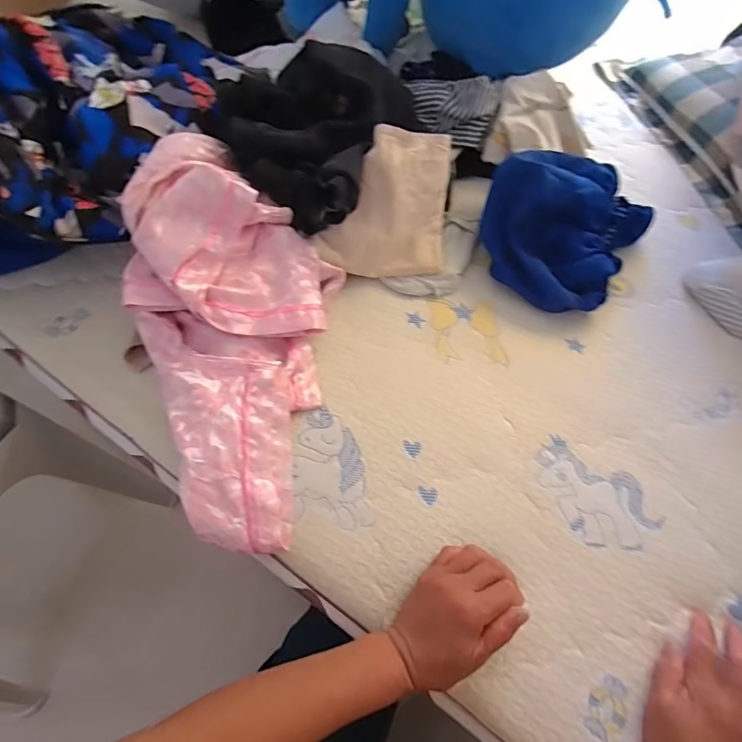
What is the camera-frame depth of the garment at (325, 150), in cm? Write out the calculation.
Opposite edges: (218, 81), (351, 213)
Physical size across the view ≈ 25.3 cm
Apparent size = √((351 − 218)² + (213 − 81)²) = 187 px
Focal length ≈ 450 px
Depth = focal length × physical size ÷ apparent size = 450 × 25.3 ÷ 187 = 60.9 cm
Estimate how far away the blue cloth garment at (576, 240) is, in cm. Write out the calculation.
Opposite edges: (480, 221), (652, 220)
Physical size across the view ≈ 24.0 cm
Apparent size = √((652 − 480)² + (221 − 220)²) = 172 px
Depth = focal length × physical size ÷ apparent size = 450 × 24.0 ÷ 172 = 62.8 cm
